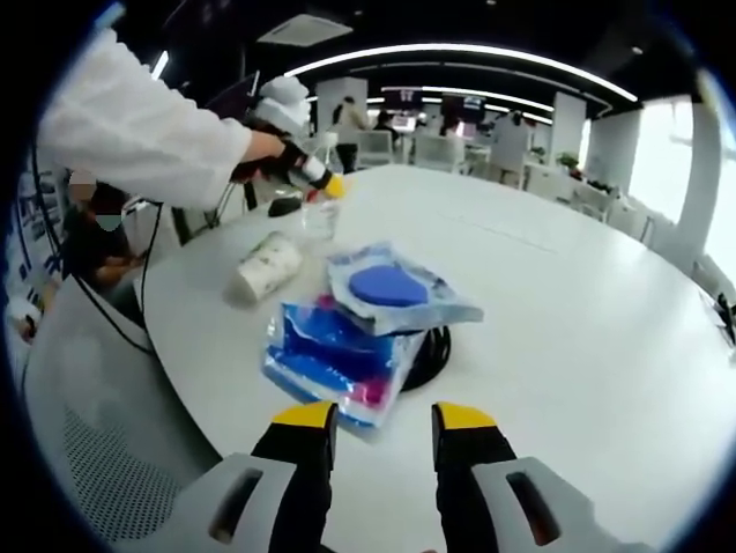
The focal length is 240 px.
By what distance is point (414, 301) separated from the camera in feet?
0.742

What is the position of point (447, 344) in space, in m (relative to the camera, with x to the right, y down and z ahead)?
(0.076, 0.065, 0.220)

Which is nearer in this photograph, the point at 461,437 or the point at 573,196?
the point at 461,437

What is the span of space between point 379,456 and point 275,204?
1.827 feet

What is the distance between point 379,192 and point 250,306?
51.7cm

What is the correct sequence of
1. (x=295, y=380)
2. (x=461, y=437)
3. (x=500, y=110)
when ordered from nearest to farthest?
(x=461, y=437)
(x=295, y=380)
(x=500, y=110)

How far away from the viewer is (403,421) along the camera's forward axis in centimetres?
17.0

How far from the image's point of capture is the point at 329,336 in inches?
8.43

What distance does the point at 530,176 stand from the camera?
7.754 feet

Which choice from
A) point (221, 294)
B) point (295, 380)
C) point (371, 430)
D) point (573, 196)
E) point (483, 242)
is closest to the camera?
point (371, 430)

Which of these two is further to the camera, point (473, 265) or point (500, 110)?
point (500, 110)

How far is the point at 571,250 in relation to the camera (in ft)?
1.373

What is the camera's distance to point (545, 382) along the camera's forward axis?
18.2 cm

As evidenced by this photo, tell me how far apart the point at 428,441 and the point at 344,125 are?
133.28 inches

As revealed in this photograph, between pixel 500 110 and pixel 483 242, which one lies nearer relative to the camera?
pixel 483 242

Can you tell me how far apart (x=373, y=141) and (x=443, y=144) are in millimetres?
875

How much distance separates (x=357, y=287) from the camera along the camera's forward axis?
0.259 m

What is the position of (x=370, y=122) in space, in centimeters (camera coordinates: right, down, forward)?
(0.7, -206.1, 279.2)

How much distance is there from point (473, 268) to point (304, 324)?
261 mm

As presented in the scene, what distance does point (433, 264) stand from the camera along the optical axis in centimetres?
35.9

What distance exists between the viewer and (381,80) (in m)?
4.164

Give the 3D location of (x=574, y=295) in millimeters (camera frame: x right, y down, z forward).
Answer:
(334, 27, 290)

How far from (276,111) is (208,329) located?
0.886 feet
